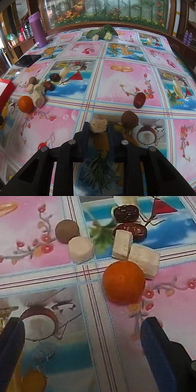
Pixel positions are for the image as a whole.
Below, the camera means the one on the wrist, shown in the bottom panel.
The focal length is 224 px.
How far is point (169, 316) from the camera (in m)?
0.169
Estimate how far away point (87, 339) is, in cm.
16.2
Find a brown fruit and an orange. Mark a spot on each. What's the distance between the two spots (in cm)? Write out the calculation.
Brown fruit: pixel (67, 231), depth ≈ 20.6 cm
Orange: pixel (123, 282), depth ≈ 16.0 cm
Difference in the image plane ≈ 6.2 cm
Depth difference = 20.6 − 16.0 = 4.6 cm
Total distance = √(difference in the image plane² + depth difference²) = √(6.2² + 4.6²) = 7.7 cm
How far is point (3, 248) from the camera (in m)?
0.219
